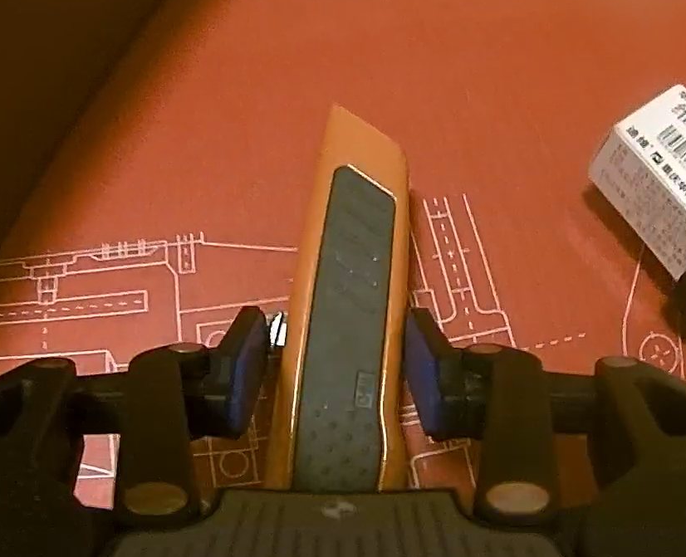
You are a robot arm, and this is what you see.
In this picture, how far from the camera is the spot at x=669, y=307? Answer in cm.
roughly 18.9 cm

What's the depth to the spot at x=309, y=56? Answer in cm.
roughly 23.0 cm

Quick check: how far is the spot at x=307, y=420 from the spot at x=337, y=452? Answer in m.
roughly 0.010 m

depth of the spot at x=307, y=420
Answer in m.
roughly 0.133 m

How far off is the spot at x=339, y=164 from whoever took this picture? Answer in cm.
roughly 16.6 cm

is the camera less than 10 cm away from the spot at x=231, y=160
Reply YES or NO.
NO

